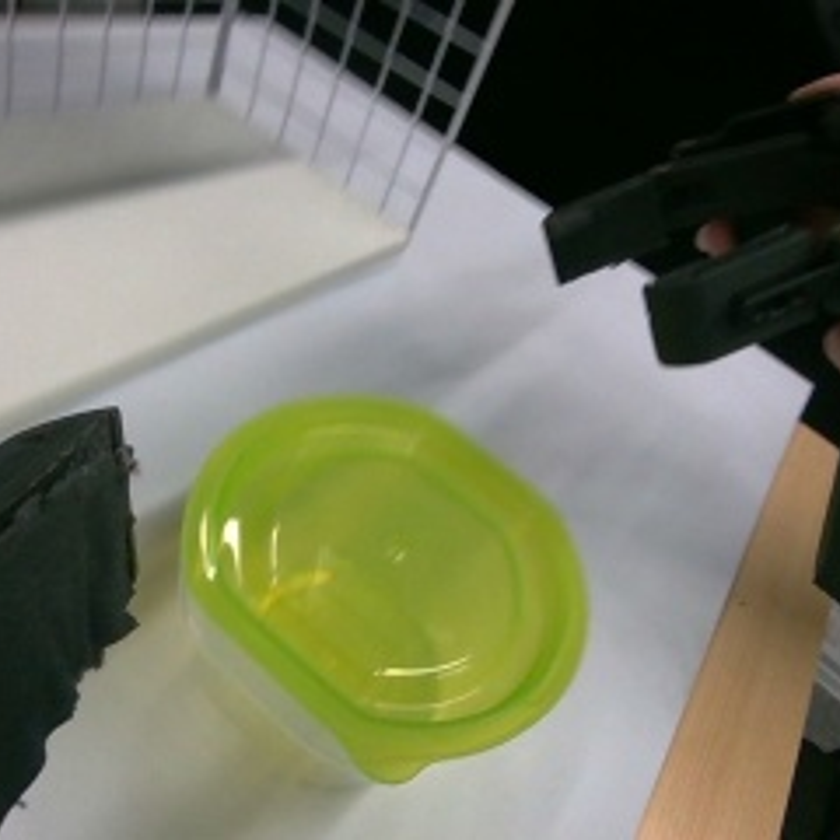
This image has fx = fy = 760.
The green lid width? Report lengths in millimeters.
~100 mm
